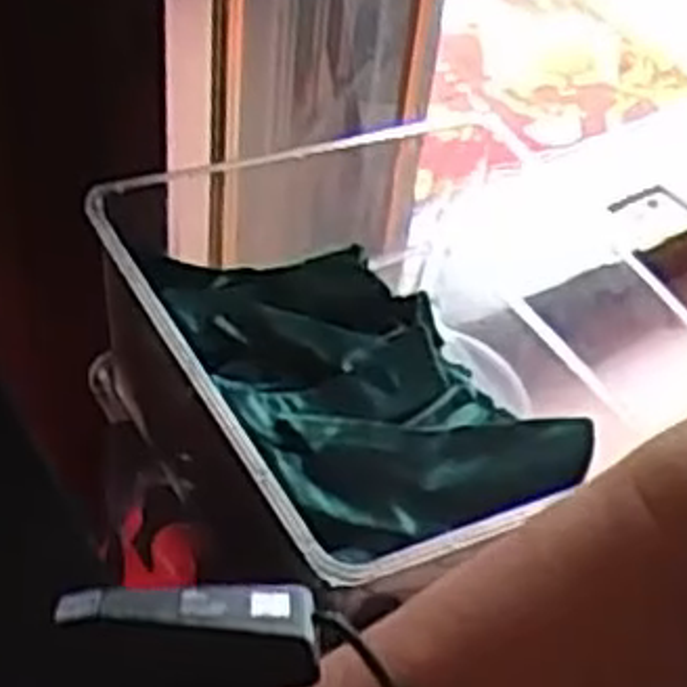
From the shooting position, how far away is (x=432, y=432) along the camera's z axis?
2.507 feet

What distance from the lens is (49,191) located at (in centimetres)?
102.0

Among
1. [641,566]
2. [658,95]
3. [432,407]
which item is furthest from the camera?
[658,95]

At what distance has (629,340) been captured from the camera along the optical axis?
1.699m

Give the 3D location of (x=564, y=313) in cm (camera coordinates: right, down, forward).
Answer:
(27.4, -3.7, 166.9)

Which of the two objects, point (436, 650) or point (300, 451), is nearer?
point (436, 650)

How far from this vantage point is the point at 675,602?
0.355 metres

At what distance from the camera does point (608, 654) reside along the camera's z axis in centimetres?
35.8

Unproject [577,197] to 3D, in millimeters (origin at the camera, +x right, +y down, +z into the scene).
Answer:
(321, -200, 1857)

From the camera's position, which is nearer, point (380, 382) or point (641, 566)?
point (641, 566)

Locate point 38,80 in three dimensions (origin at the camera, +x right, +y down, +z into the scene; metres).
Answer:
(-0.222, -0.192, 0.951)

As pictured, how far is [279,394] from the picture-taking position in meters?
0.750

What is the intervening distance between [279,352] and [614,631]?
45.0cm

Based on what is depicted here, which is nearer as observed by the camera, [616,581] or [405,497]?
[616,581]

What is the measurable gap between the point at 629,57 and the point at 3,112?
162.3 cm

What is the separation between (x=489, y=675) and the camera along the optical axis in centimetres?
35.7

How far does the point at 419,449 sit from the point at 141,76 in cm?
40.2

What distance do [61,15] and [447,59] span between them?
1.347 m

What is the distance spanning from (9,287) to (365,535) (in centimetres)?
49.5

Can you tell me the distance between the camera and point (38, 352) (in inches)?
43.61

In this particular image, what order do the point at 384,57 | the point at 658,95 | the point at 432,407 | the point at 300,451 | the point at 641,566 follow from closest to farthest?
the point at 641,566
the point at 300,451
the point at 432,407
the point at 384,57
the point at 658,95

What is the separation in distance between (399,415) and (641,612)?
434 mm

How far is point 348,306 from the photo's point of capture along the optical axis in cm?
84.0
